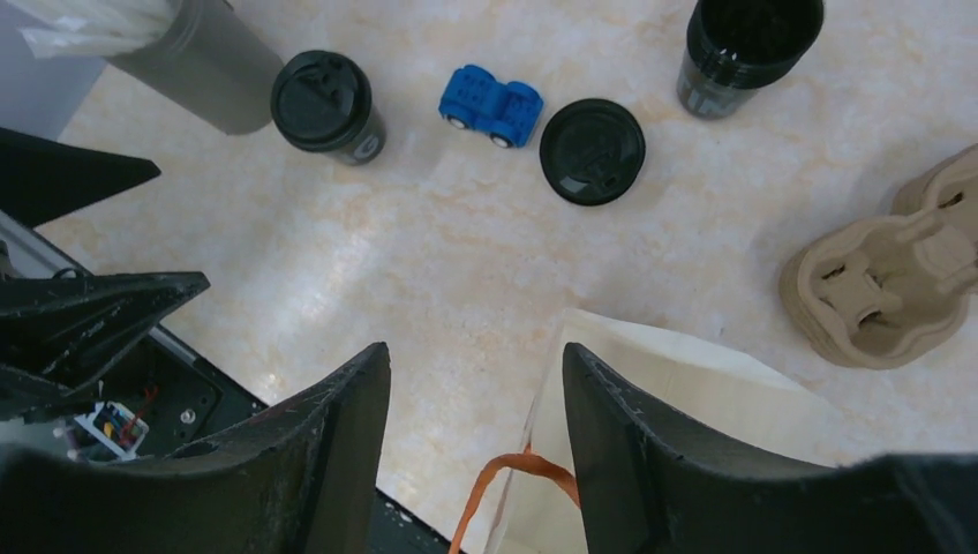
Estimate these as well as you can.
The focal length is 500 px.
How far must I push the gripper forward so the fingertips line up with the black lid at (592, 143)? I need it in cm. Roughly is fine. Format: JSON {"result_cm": 31}
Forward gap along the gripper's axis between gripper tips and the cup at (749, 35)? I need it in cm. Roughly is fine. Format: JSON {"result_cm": 35}
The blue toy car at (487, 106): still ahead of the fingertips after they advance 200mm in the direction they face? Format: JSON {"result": true}
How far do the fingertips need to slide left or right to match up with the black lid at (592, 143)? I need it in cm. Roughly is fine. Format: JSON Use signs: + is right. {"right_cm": 10}
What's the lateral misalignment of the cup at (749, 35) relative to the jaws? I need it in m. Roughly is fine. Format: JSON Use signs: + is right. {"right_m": 0.23}
